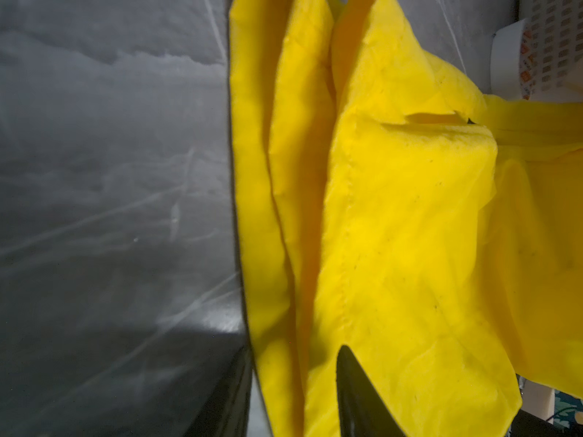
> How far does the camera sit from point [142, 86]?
7.2 centimetres
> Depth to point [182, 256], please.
8.1 centimetres
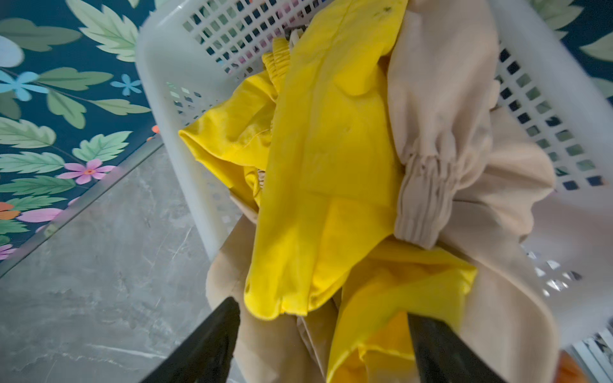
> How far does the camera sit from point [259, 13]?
21.2 centimetres
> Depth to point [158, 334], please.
29.5 centimetres
